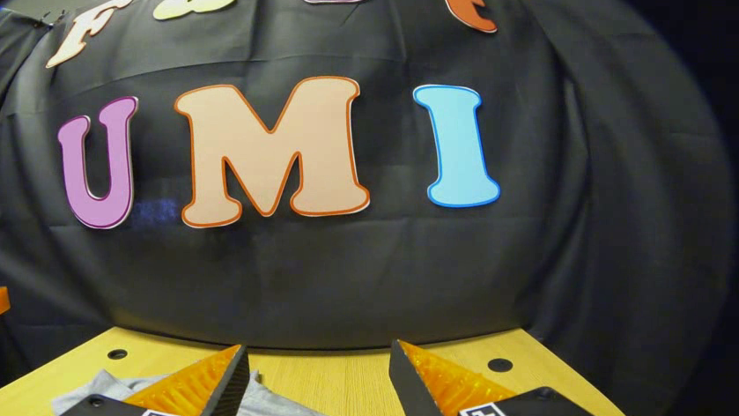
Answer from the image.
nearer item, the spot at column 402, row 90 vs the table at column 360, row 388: table at column 360, row 388
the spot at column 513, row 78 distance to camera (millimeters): 626
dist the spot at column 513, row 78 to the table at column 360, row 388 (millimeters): 897
